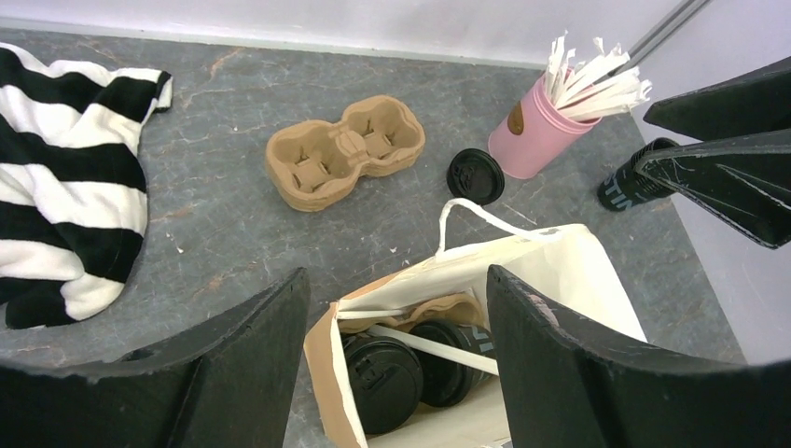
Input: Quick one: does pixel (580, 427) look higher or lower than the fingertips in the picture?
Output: In the picture, pixel (580, 427) appears lower than the fingertips.
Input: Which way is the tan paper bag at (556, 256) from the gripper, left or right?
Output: Confirmed: right.
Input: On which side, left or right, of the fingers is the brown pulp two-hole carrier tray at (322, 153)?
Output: Left for the brown pulp two-hole carrier tray at (322, 153).
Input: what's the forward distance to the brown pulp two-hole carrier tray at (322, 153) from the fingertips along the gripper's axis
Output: 34.0 cm from the fingertips.
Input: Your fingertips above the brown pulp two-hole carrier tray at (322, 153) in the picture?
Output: No.
